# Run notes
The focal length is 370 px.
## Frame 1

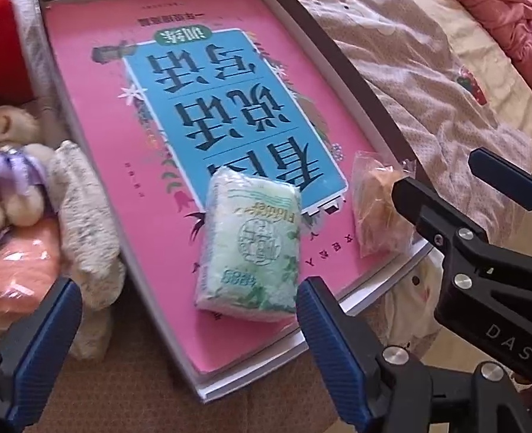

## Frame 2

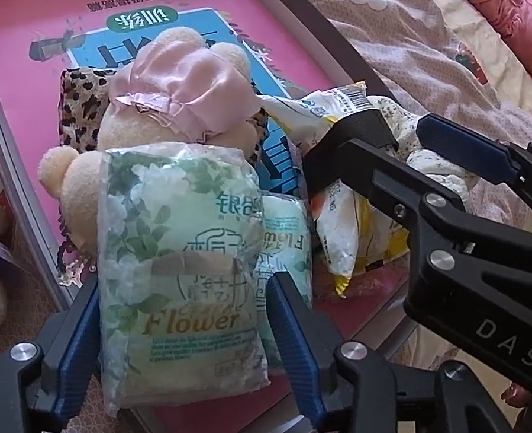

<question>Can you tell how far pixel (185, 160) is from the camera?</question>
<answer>about 3.9 inches</answer>
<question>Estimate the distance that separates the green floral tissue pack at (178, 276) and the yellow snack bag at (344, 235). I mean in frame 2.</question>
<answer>about 3.0 inches</answer>
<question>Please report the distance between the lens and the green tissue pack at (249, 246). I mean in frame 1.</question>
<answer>about 7.3 inches</answer>
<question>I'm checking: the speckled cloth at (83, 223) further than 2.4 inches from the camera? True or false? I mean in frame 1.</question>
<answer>true</answer>
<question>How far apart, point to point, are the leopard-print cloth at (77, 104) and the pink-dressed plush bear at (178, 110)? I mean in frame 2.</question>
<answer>about 2.2 inches</answer>
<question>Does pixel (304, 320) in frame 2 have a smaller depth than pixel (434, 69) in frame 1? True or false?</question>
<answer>true</answer>
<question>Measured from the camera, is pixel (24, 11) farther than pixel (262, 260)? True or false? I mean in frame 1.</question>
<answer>true</answer>
